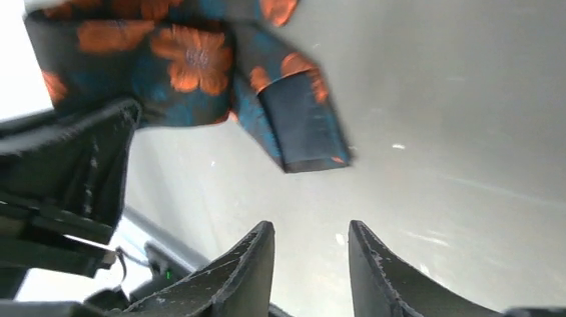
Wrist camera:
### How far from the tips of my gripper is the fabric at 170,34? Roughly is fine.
6 in.

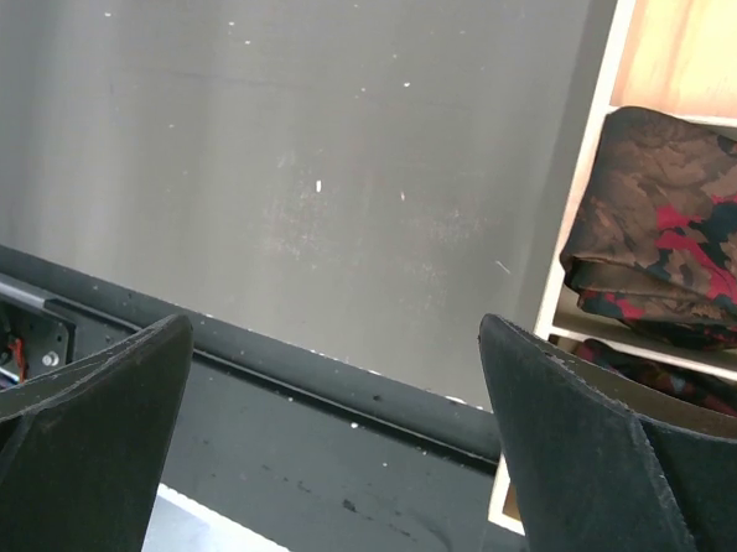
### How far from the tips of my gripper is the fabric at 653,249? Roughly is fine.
5 in.

